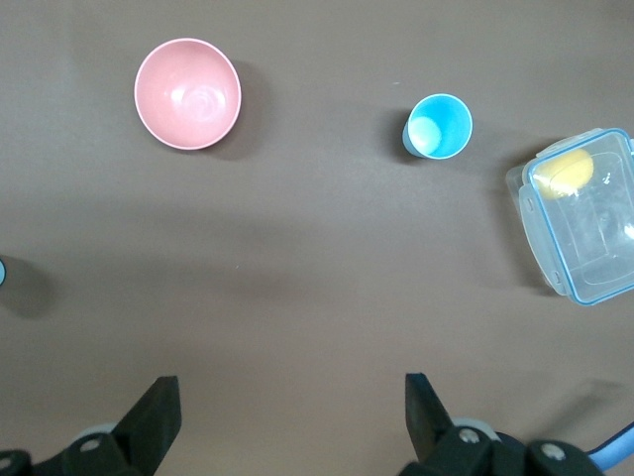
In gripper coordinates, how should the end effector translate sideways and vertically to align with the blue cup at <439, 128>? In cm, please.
17.8 to the right, 16.8 up
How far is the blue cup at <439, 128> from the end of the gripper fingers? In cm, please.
44.9
